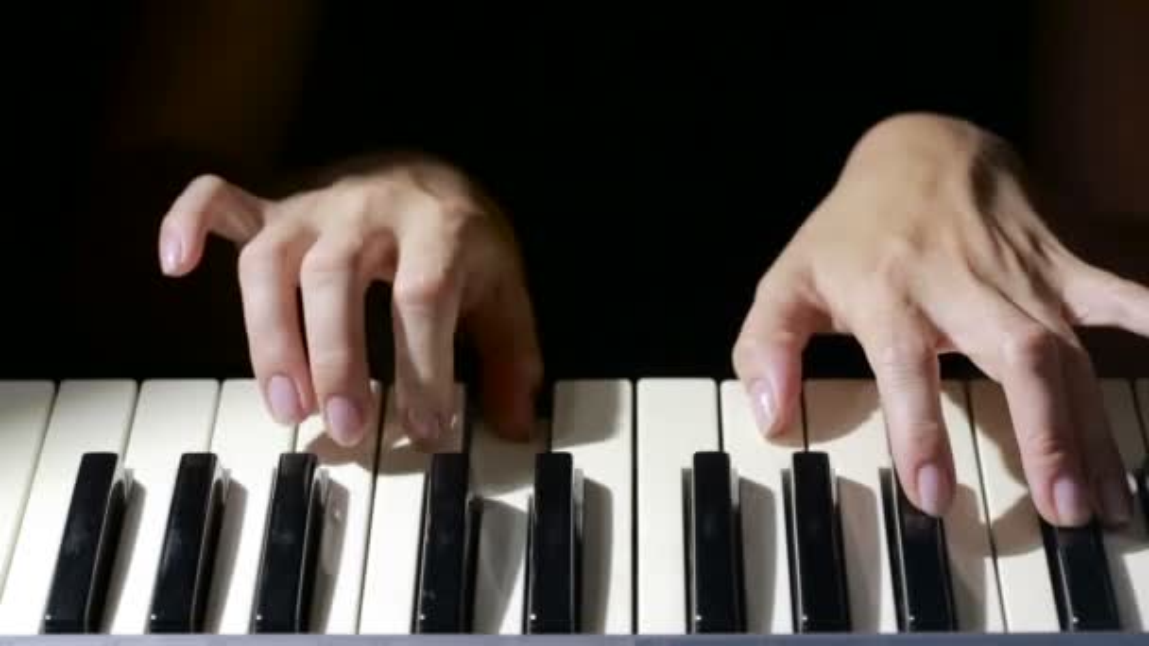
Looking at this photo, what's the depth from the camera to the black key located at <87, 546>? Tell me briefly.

Roughly 19.6 inches.

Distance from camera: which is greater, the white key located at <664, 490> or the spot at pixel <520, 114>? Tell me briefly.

The spot at pixel <520, 114> lies farther out.

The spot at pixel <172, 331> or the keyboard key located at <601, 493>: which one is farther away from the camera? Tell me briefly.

The farther one is the spot at pixel <172, 331>.

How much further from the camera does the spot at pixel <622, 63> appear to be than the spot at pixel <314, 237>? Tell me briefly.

Approximately 4.0 inches.

